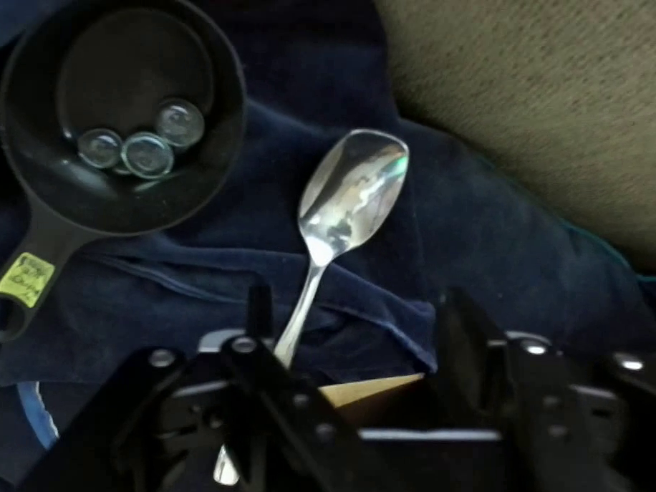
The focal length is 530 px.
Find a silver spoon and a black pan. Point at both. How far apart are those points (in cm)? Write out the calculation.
Silver spoon: pixel (351, 192), depth: about 21.5 cm
Black pan: pixel (119, 54), depth: about 20.2 cm
Difference across the image: about 10.5 cm
Depth difference = 21.5 - 20.2 = 1.3 cm
Straight-line distance = sqrt(difference across the image^2 + depth difference^2) = sqrt(10.5^2 + 1.3^2) = 10.6 cm
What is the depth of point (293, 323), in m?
0.237
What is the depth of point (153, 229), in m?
0.206
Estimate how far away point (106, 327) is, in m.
0.244
